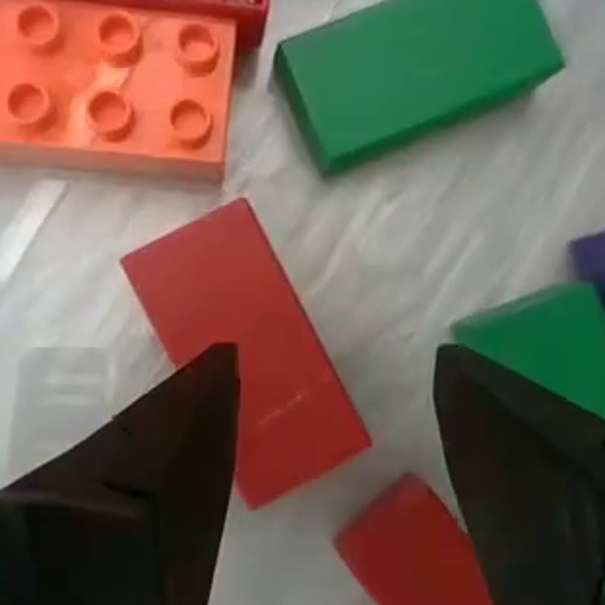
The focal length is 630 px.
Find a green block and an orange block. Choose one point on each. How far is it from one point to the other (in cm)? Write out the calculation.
Green block: at (446, 49), depth ~ 14.1 cm
Orange block: at (64, 84), depth ~ 12.8 cm
Offset in the image plane ~ 8.3 cm
Depth offset = 14.1 - 12.8 = 1.3 cm
Total distance = sqrt(offset in the image plane**2 + depth offset**2) = sqrt(8.3**2 + 1.3**2) = 8.4 cm
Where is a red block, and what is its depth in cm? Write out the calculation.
Position in the image: (206, 274)
Opposite edges: (183, 230), (311, 478)
Apparent size = sqrt((311 - 183)**2 + (478 - 230)**2) = 279 px
Real size ~ 5.6 cm
Distance = focal length * real size / apparent size = 630 * 5.6 / 279 = 12.6 cm
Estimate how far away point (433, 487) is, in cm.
14.9
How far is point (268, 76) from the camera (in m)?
0.154
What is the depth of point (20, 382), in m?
0.143
